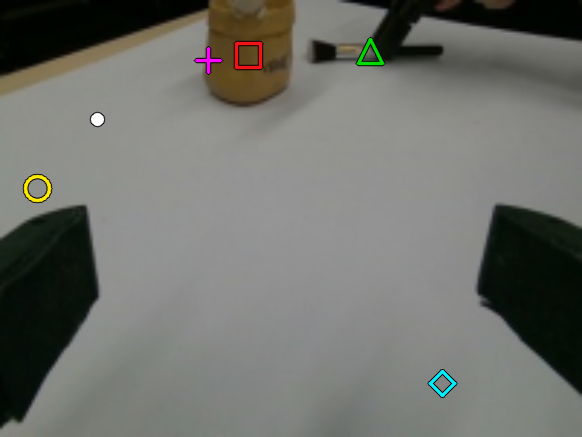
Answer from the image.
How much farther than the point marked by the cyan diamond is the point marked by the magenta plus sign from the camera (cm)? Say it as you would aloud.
seventeen centimetres

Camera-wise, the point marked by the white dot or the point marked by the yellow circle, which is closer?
the point marked by the yellow circle

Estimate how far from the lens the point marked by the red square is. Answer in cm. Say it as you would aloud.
thirty-three centimetres

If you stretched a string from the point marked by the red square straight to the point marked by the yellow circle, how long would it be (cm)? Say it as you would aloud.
twenty centimetres

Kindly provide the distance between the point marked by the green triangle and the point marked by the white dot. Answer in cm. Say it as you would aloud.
thirty centimetres

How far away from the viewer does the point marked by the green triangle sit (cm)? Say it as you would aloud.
forty-five centimetres

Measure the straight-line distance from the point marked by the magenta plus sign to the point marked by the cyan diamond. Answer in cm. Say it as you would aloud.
thirty-one centimetres

